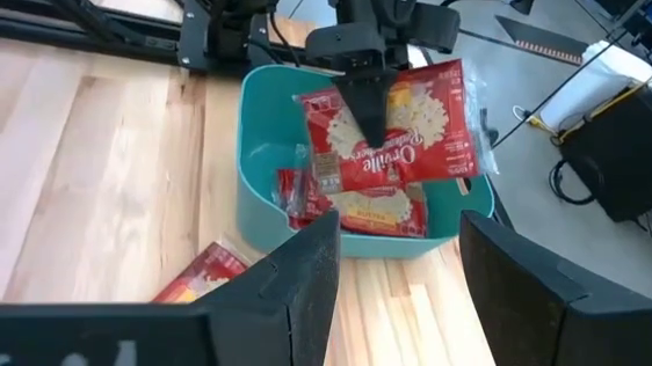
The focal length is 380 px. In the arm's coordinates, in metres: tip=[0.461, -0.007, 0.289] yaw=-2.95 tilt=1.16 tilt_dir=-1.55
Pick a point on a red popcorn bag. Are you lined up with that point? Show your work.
Red popcorn bag: pixel (436, 147)
Where the gripper would land if lowered vertically: below the image
Gap right in the image ~ 0.095 m
Gap up in the image ~ 0.172 m
Image right, in the arm's axes = (cos(yaw), sin(yaw)) = (cos(-2.95), sin(-2.95)) = (-0.982, -0.190)
Image up, in the arm's axes = (-sin(yaw), cos(yaw)) = (0.190, -0.982)
Move = gap right * image right + gap up * image up = 0.095 * (-0.982, -0.190) + 0.172 * (0.190, -0.982) = (-0.061, -0.187) m
Target = tip + move = (0.461, -0.007) + (-0.061, -0.187) = (0.400, -0.194) m
Length of the move = sqrt((-0.061)**2 + (-0.187)**2) = 0.197 m
Lined up (within 0.02 m)? 0.197 >= 0.02, so no
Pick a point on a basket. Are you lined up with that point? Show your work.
Basket: pixel (272, 132)
Where the gripper would land if lowered vertically: below the image
Gap right in the image ~ -0.039 m
Gap up in the image ~ 0.288 m
Image right, in the arm's axes = (cos(yaw), sin(yaw)) = (cos(-2.95), sin(-2.95)) = (-0.982, -0.190)
Image up, in the arm's axes = (-sin(yaw), cos(yaw)) = (0.190, -0.982)
Move = gap right * image right + gap up * image up = -0.039 * (-0.982, -0.190) + 0.288 * (0.190, -0.982) = (0.093, -0.275) m
Target = tip + move = (0.461, -0.007) + (0.093, -0.275) = (0.554, -0.282) m
Length of the move = sqrt(0.093**2 + (-0.275)**2) = 0.290 m
Lined up (within 0.02 m)? 0.290 >= 0.02, so no
